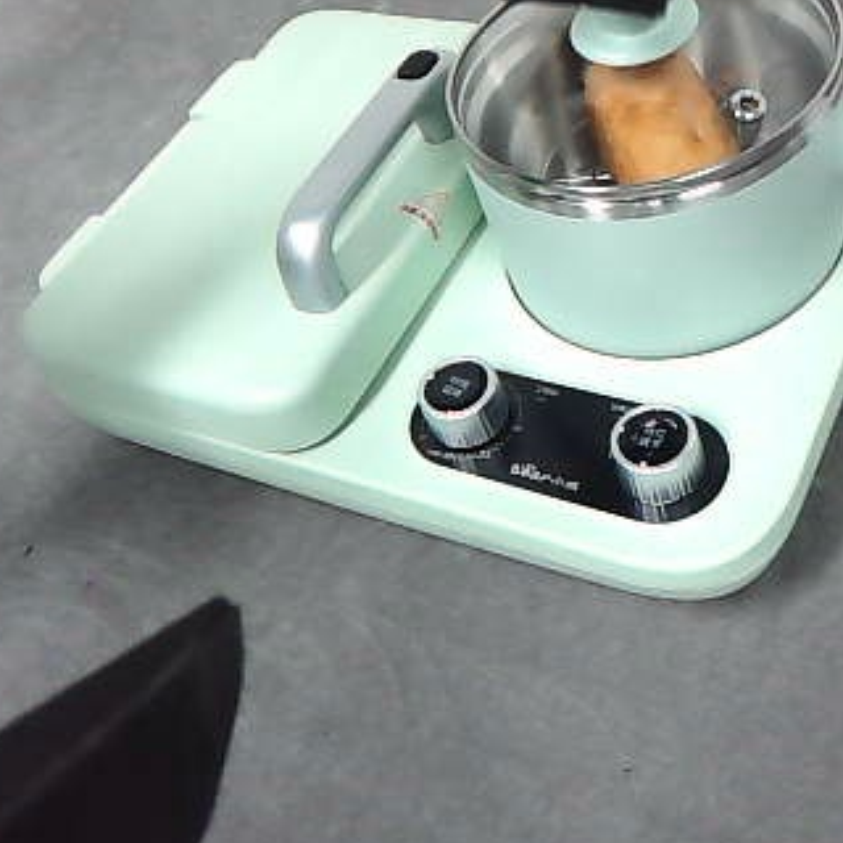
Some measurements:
The potato located at x=657, y=119 lies to the gripper's right.
The axial distance from the jaws to the potato located at x=657, y=119 is 0.347m.
